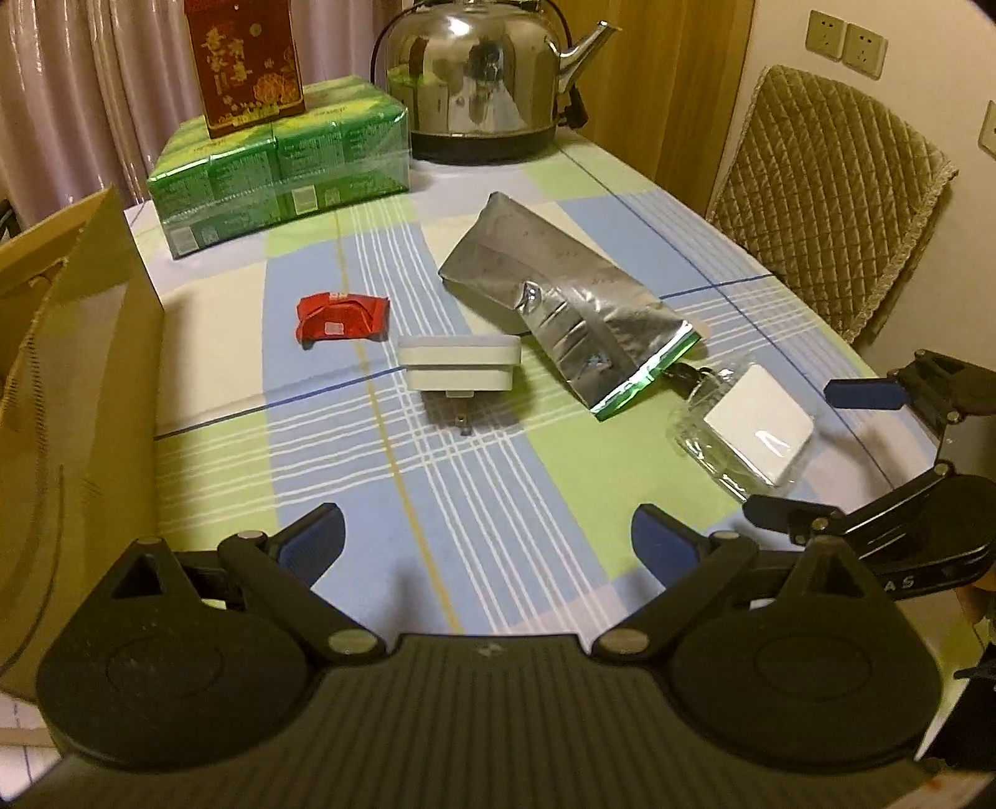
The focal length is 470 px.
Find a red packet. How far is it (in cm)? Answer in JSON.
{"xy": [341, 317], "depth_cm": 30.2}
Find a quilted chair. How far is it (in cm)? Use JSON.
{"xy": [821, 206], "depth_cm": 61.5}
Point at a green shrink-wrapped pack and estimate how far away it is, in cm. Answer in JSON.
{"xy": [280, 165], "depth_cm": 36.6}
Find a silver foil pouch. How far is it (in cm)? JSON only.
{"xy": [563, 307], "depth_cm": 26.9}
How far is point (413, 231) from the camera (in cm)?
40.2
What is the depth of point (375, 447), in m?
0.26
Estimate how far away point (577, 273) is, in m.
0.28
